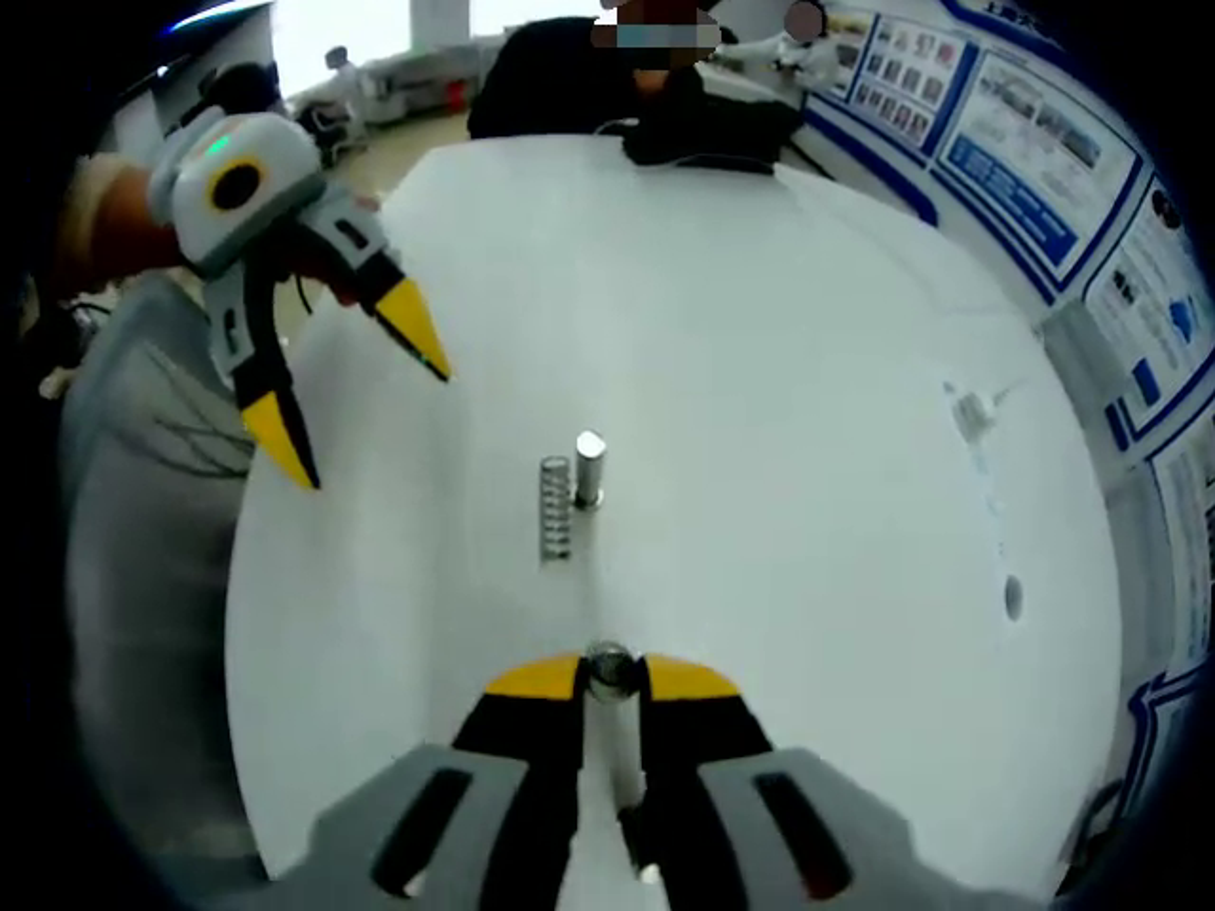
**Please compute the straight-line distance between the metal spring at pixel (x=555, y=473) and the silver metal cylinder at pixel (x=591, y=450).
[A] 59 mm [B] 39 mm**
[A]

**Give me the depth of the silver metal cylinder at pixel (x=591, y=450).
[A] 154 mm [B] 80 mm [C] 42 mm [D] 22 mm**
[A]

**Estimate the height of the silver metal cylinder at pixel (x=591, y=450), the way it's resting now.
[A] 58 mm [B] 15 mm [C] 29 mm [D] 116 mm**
[A]

